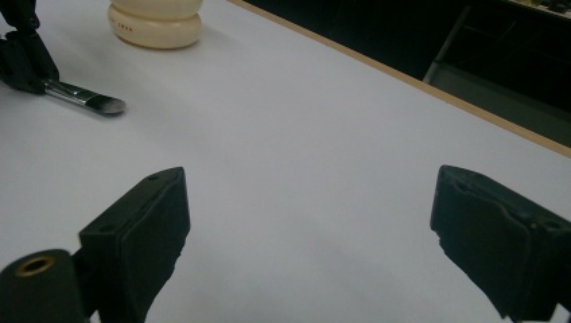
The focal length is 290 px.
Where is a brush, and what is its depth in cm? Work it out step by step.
Pixel: (104, 104)
Edge pixels: (45, 86), (123, 110)
Span in pixels = √((123 - 45)² + (110 - 86)²) = 82 px
True span ≈ 6.4 cm
Distance = focal length · true span / span in pixels = 290 · 6.4 / 82 = 22.6 cm
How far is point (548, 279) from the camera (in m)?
0.061
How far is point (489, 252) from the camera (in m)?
0.073
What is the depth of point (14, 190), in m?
0.163
